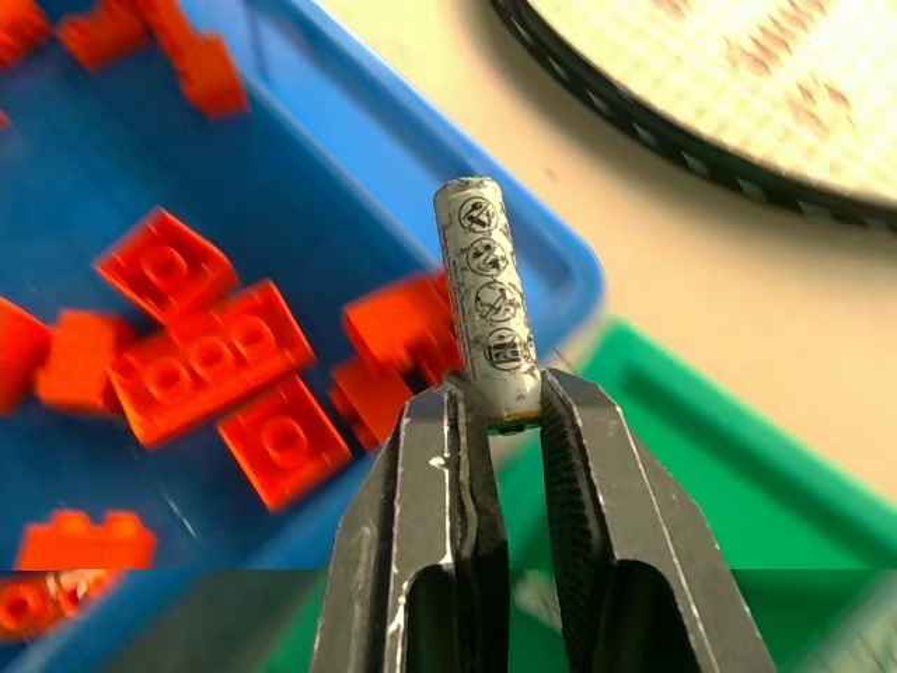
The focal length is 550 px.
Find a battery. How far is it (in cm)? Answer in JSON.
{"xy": [494, 330], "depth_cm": 9.4}
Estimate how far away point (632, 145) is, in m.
0.25
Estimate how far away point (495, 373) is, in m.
0.09
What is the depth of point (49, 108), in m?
0.23
